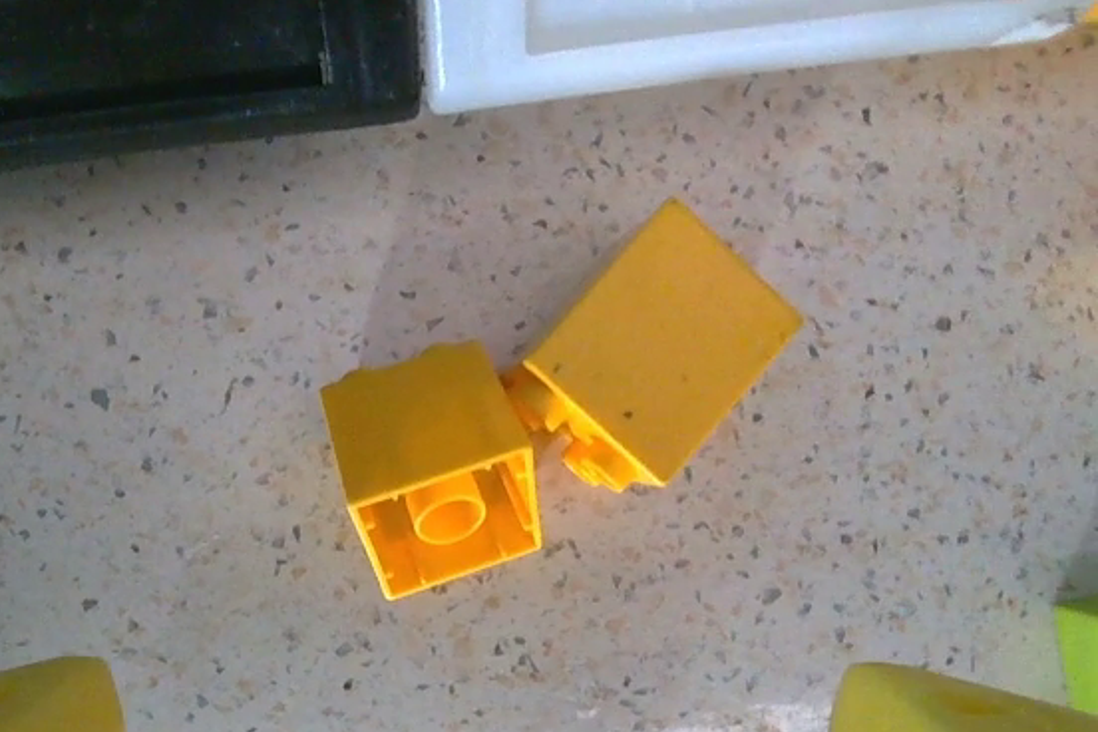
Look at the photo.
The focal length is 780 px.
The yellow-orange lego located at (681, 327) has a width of 3.1 centimeters.
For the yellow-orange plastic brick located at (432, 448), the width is 3.1 centimeters.
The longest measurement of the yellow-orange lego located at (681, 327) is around 4.8 centimeters.
